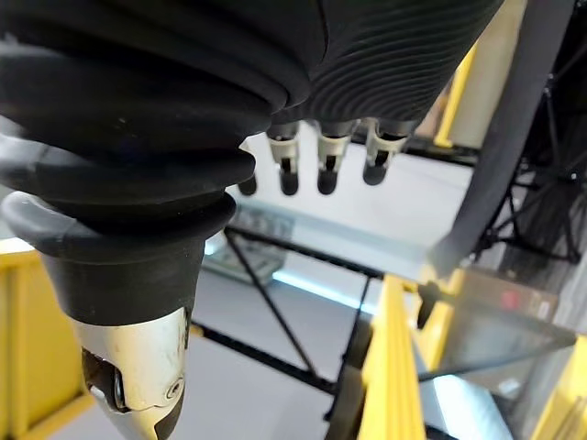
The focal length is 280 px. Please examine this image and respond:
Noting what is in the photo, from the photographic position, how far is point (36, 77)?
1.50 inches

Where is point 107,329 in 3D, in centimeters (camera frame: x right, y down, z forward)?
(-3.9, 2.2, 6.1)

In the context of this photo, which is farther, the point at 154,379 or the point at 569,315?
the point at 569,315

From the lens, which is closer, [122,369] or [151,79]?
[151,79]

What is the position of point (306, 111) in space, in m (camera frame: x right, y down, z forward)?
(0.007, -0.043, 0.101)

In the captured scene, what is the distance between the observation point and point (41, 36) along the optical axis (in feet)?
0.123

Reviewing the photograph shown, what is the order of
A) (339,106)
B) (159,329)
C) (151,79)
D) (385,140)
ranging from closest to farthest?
(151,79)
(159,329)
(339,106)
(385,140)

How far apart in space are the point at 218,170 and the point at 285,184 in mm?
140

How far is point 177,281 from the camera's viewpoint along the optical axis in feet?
0.209

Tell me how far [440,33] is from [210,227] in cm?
7.1

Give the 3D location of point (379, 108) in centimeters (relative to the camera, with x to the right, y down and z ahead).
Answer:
(3.3, -4.3, 9.9)

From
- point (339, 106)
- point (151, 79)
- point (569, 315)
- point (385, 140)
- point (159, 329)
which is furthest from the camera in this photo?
point (569, 315)

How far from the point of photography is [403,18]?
62mm

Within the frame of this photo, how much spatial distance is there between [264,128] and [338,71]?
0.100ft

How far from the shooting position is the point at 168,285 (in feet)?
0.204

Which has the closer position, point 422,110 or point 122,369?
point 122,369

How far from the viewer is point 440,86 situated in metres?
0.090

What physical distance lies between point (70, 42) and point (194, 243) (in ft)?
0.126

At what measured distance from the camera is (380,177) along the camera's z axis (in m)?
0.168

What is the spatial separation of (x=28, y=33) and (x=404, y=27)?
7.1cm

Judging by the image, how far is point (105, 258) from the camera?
0.051 meters

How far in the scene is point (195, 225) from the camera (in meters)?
0.060

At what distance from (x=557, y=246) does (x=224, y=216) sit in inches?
57.95
